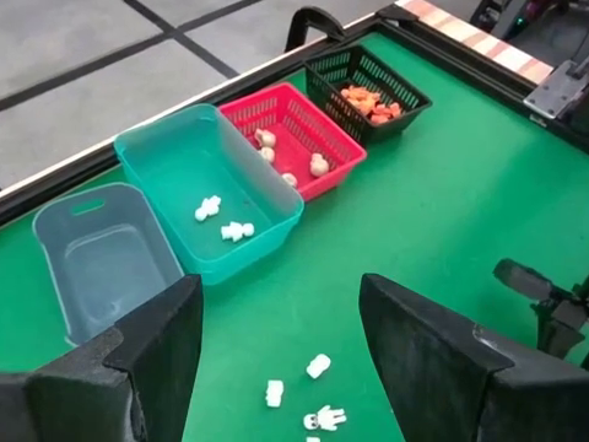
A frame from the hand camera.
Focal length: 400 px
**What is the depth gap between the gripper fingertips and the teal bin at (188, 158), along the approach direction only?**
approx. 39.3cm

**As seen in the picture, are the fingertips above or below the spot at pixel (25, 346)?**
above

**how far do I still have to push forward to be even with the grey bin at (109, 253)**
approx. 28.0cm

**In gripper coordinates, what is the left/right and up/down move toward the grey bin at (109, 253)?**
15.2cm to the left / 11.3cm down

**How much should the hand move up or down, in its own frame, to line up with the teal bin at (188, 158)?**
3.6cm down

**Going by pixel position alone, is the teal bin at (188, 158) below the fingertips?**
no

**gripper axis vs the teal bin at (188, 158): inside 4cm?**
no

